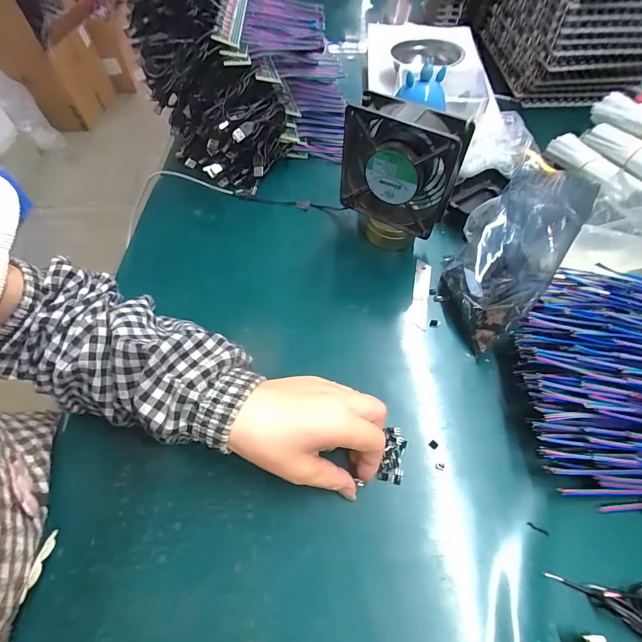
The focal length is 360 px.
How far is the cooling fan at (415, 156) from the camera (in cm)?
38.9
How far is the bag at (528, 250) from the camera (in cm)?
35.9
